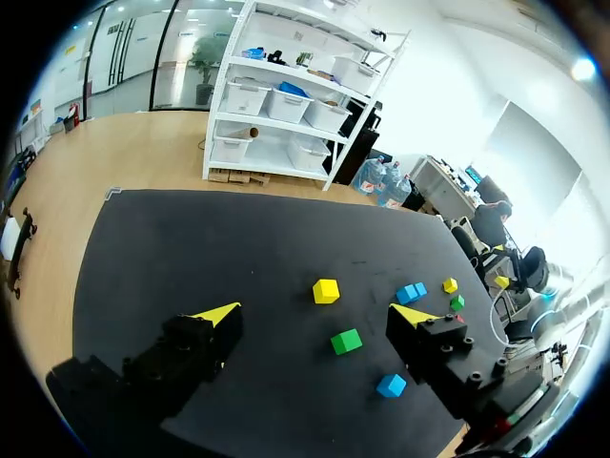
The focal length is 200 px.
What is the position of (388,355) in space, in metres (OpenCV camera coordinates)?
(0.130, 0.213, 0.287)

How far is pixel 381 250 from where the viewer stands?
1.541 feet

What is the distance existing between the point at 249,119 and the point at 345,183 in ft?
4.23

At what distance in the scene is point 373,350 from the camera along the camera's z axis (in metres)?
0.28

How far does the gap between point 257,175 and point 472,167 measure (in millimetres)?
3312

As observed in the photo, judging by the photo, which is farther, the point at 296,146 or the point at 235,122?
the point at 296,146

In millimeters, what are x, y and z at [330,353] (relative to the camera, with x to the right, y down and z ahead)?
(24, 178, 260)

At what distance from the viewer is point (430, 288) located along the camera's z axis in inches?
17.72

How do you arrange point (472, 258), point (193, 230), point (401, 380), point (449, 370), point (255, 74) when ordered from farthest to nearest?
point (472, 258) → point (255, 74) → point (193, 230) → point (401, 380) → point (449, 370)

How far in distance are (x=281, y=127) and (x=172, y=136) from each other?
137.7 centimetres

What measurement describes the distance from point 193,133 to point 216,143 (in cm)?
97.5

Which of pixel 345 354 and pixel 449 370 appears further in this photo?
pixel 345 354

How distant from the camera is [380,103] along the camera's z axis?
1.64 m

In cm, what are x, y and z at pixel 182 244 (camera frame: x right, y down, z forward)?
(-21.4, 1.9, 27.6)

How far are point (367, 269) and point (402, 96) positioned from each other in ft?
7.66

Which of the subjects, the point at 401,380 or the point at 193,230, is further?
the point at 193,230

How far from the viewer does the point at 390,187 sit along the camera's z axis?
203.0cm

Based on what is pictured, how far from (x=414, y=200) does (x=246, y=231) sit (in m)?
2.60

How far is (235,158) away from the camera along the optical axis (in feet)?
4.62

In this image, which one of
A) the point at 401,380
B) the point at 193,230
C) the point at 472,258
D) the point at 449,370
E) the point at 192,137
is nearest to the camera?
the point at 449,370

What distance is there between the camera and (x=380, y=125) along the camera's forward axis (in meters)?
2.05

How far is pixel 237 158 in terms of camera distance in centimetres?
141.4

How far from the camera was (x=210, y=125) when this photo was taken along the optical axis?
111.1 cm
